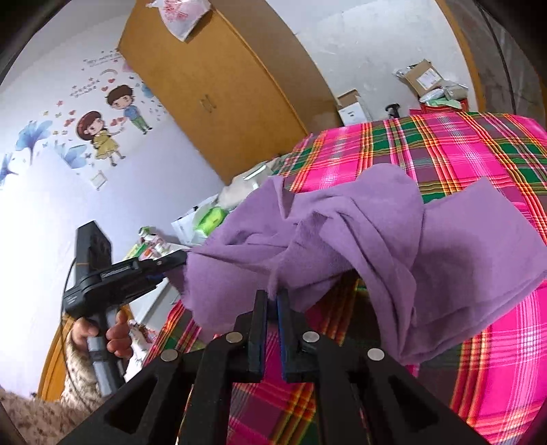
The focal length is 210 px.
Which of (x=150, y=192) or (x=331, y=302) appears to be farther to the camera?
(x=150, y=192)

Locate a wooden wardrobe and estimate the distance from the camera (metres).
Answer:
(212, 86), 0.824 metres

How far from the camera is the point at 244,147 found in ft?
3.652

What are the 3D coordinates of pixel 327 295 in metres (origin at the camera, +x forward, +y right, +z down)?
(0.214, 0.060, 0.060)

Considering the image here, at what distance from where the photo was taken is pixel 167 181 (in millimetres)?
1211

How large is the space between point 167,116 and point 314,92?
0.979 metres

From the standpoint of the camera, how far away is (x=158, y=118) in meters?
1.099

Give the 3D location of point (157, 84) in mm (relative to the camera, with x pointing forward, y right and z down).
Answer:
(910, -731, -994)

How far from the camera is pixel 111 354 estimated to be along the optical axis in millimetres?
164

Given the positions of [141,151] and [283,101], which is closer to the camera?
[283,101]

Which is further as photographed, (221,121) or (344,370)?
(221,121)

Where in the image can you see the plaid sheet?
(479, 157)

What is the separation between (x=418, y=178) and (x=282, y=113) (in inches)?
30.69

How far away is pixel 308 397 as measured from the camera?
0.147 metres

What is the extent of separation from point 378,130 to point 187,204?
48.90 inches

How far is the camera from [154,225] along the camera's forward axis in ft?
3.832

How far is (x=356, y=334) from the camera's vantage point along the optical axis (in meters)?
0.166

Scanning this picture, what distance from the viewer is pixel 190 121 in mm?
1099

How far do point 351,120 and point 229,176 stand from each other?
909 millimetres
